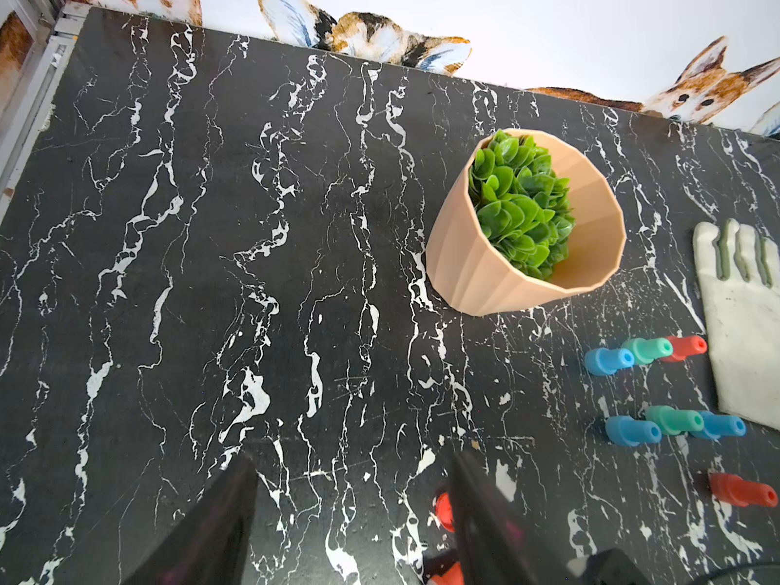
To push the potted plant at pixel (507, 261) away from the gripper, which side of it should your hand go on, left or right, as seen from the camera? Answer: Left
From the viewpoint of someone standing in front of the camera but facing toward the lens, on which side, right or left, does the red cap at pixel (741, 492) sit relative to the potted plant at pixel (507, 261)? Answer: Left
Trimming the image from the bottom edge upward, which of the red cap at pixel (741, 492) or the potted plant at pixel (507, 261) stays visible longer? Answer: The potted plant
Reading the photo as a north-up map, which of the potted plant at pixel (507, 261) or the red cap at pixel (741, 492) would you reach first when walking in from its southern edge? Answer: The red cap
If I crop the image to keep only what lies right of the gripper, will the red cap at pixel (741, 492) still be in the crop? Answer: Yes
